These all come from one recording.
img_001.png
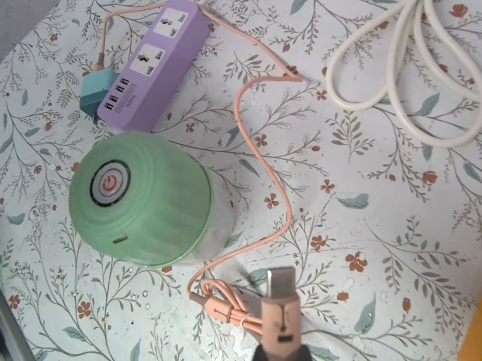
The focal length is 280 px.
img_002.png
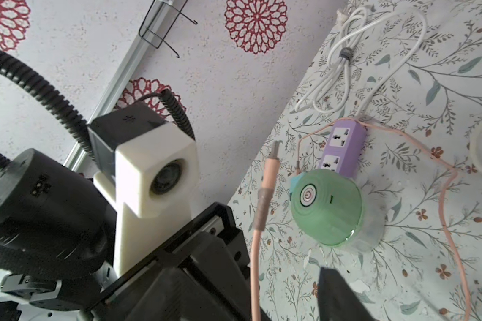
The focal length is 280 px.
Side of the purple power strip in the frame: right.
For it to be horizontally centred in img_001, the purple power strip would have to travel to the right.
